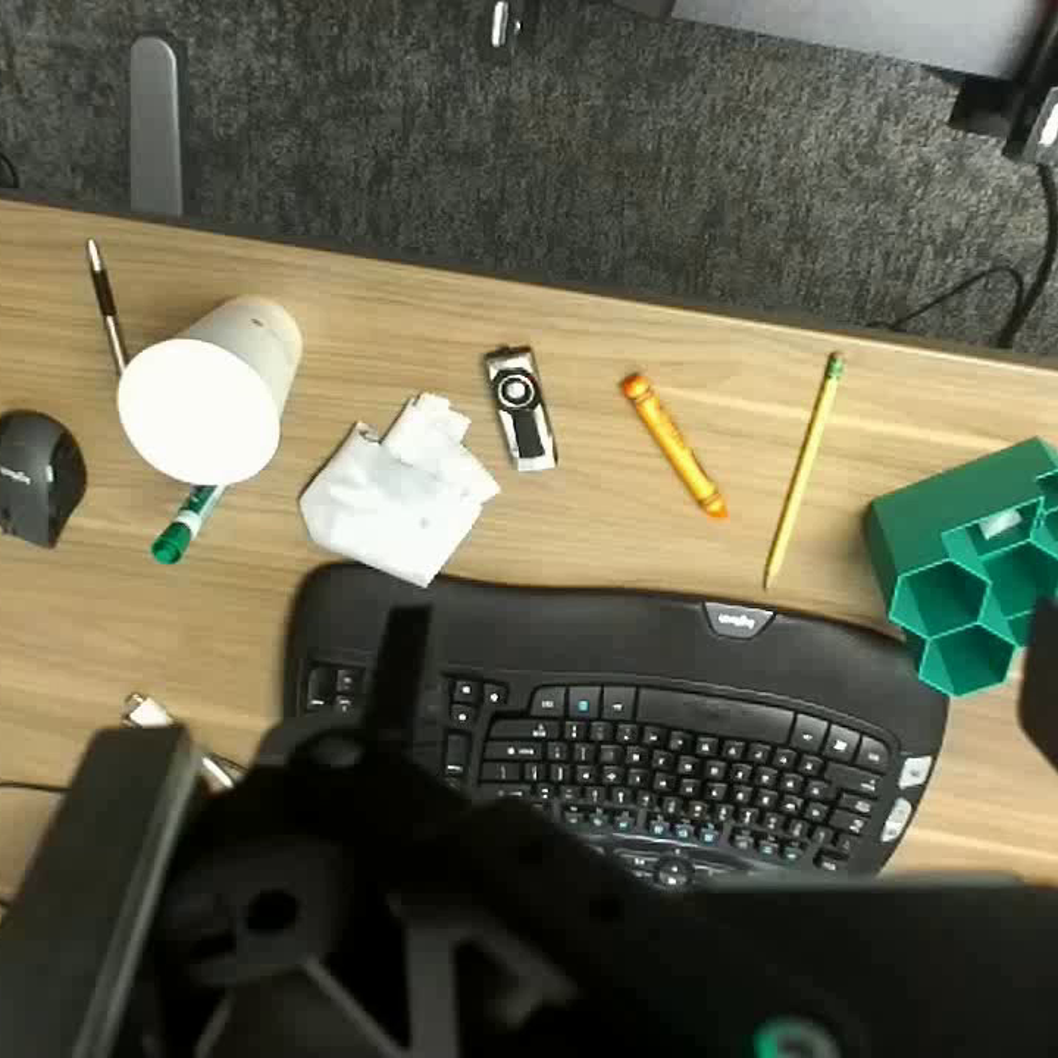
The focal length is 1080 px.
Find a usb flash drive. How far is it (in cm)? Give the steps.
Position in the image: (523, 409)
Opposite edges: (505, 347), (535, 470)
Span in the image = √((535 - 505)² + (470 - 347)²) = 127 px
True span ≈ 8.2 cm
Depth = focal length · true span / span in the image = 1080 · 8.2 / 127 = 69.7 cm
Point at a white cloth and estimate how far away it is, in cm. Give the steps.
Position in the image: (398, 492)
Opposite edges: (343, 442), (466, 537)
Span in the image = √((466 - 343)² + (537 - 442)²) = 155 px
True span ≈ 10.3 cm
Depth = focal length · true span / span in the image = 1080 · 10.3 / 155 = 71.8 cm
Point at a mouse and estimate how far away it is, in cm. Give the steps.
Position in the image: (30, 478)
Opposite edges: (2, 529), (57, 420)
Span in the image = √((57 - 2)² + (529 - 420)²) = 122 px
True span ≈ 8.5 cm
Depth = focal length · true span / span in the image = 1080 · 8.5 / 122 = 75.2 cm
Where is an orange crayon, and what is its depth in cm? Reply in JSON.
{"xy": [675, 447], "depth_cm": 67.8}
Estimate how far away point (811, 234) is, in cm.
129.6
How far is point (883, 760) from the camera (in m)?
0.779
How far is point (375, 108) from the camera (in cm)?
127.6
